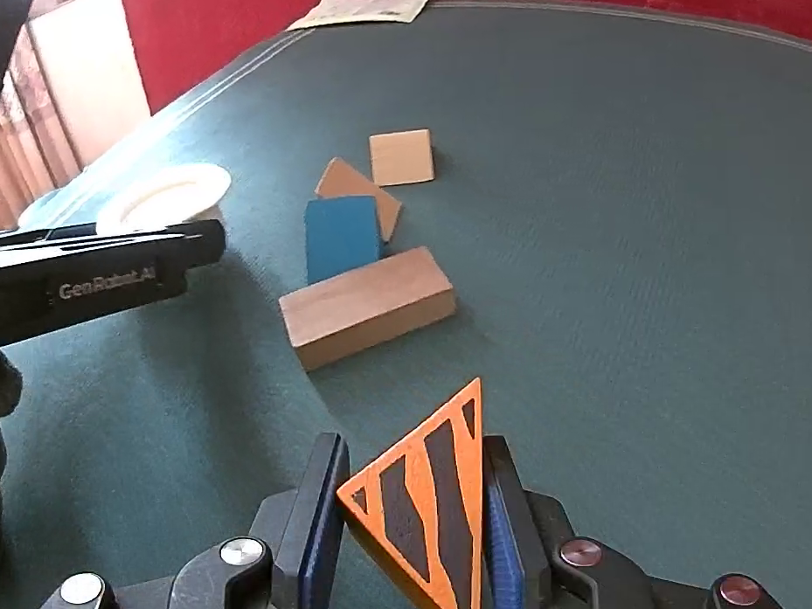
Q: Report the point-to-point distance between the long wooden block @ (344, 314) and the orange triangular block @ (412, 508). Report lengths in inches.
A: 3.9 inches or so.
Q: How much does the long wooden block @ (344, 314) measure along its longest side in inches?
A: Estimated 2.3 inches.
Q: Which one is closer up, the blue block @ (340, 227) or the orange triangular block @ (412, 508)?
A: The orange triangular block, by the look of it.
